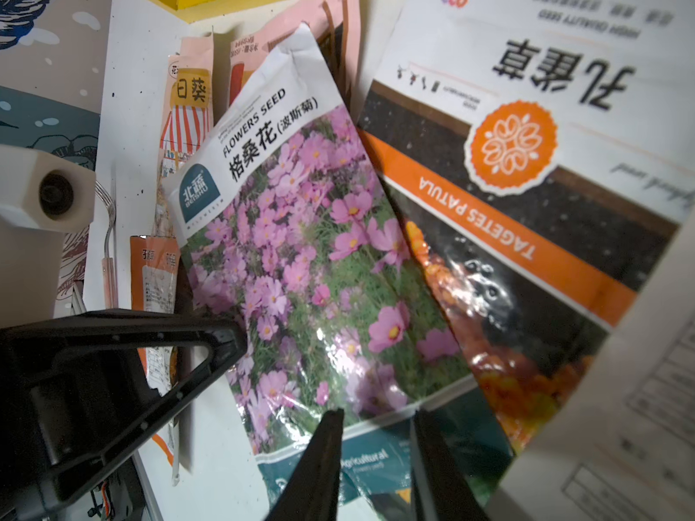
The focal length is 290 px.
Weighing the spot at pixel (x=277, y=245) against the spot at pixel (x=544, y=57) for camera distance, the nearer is the spot at pixel (x=544, y=57).
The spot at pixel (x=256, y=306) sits 13.6 cm from the camera.
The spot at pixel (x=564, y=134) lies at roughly 7.0 cm from the camera.
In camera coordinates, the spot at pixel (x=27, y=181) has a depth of 13.3 cm.
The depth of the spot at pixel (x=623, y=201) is 6.3 cm.
